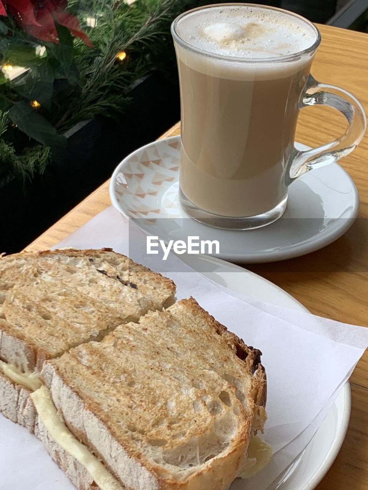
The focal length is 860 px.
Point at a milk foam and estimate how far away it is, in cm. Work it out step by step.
Position in the image: (246, 31)
Endpoints: (175, 28), (316, 36)
Apparent size = √((316 − 175)² + (36 − 28)²) = 141 px
Real size ≈ 7.8 cm
Distance = focal length × real size ÷ apparent size = 860 × 7.8 ÷ 141 = 47.6 cm
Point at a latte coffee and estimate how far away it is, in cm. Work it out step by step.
Position in the image: (240, 104)
Endpoints: (230, 215), (248, 5)
Apparent size = √((248 − 230)² + (215 − 5)²) = 211 px
Real size ≈ 11.7 cm
Distance = focal length × real size ÷ apparent size = 860 × 11.7 ÷ 211 = 47.7 cm
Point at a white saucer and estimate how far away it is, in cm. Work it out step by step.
Position in the image: (265, 244)
Endpoints: (110, 189), (351, 224)
Apparent size = √((351 − 110)² + (224 − 189)²) = 244 px
Real size ≈ 14.5 cm
Distance = focal length × real size ÷ apparent size = 860 × 14.5 ÷ 244 = 51.1 cm
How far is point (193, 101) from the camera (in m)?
0.48
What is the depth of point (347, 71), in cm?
67.4
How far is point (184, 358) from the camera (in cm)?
40.0
